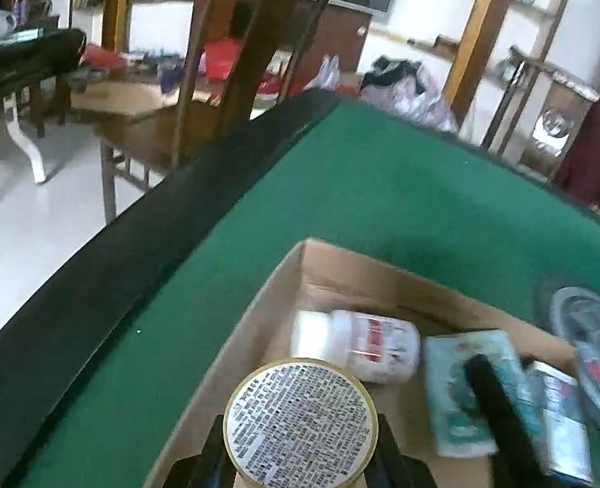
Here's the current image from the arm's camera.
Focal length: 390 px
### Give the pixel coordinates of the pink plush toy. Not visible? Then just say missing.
missing

### How far off is point (556, 135) from whoever took this picture, in centimeters? Leave out the unit.
103.0

### am i right that the green worktop at (390, 196) is further from camera than point (144, 434)
Not visible? Then just say missing.
Yes

